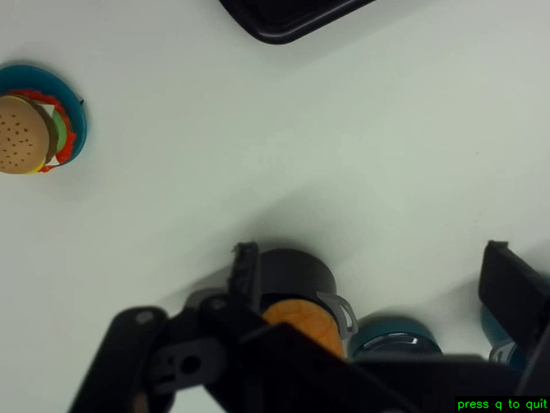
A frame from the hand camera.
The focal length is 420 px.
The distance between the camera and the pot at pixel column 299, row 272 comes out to 41.3 centimeters.
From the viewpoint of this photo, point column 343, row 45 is 38.0 centimeters away.
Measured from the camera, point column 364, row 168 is 42.7 centimeters away.
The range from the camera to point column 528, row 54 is 37.6 centimeters.
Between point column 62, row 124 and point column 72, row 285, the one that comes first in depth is point column 62, row 124.
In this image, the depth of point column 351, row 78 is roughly 39.2 centimeters.
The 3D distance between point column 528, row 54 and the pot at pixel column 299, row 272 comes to 29.1 centimeters.
